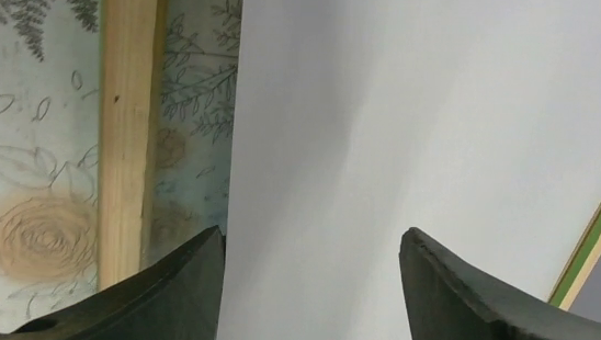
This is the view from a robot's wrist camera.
**Question:** Find the depth of pixel x=98, y=63. Report lengths in cm. Reply in plain English.
**Answer:** Looking through the camera, pixel x=98, y=63 is about 16.5 centimetres away.

**Question:** farther from camera: pixel x=394, y=105 than pixel x=554, y=315?
**Answer:** Yes.

**Question:** How far does pixel x=509, y=108 lie from the point of view of this shot in cm? Reply in plain English.
**Answer:** The camera sees pixel x=509, y=108 at a depth of 25.5 centimetres.

**Question:** What is the depth separation between pixel x=180, y=313 and pixel x=376, y=119, the farther of the two in cm? Reply in plain English.
**Answer:** How much farther pixel x=376, y=119 is than pixel x=180, y=313 from the camera: 12.2 centimetres.

**Question:** Check whether the distance from the camera to pixel x=60, y=268 exceeds 30 centimetres.
**Answer:** No.

